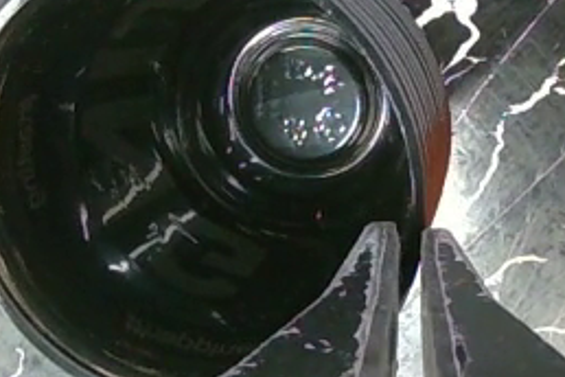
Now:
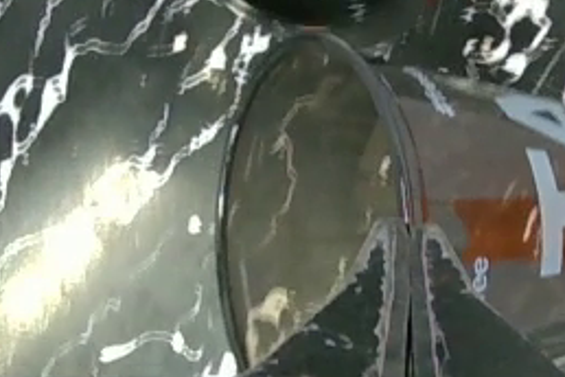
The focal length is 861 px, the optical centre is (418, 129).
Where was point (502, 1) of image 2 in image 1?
out of view
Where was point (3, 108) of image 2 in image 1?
out of view
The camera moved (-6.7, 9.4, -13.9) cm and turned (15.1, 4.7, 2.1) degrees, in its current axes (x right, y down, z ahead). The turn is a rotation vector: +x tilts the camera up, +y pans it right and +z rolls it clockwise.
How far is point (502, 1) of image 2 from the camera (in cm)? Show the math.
Same point in image 1: out of view, so can't triangulate
Estimated depth ≈ 42.7 cm
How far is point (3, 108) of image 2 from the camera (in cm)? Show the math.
Same point in image 1: out of view, so can't triangulate
Estimated depth ≈ 43.1 cm
